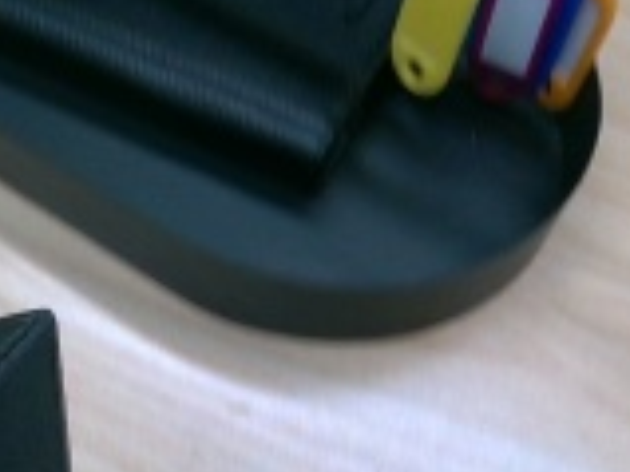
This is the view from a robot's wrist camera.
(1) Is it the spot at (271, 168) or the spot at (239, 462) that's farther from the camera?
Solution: the spot at (271, 168)
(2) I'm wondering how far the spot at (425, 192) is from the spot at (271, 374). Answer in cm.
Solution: about 7.5 cm
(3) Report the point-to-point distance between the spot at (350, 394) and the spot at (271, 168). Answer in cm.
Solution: about 7.1 cm
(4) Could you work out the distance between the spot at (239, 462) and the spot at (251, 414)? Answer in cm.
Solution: about 1.3 cm
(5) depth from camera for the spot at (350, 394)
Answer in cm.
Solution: about 22.2 cm
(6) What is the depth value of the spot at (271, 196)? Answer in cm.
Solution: about 25.2 cm
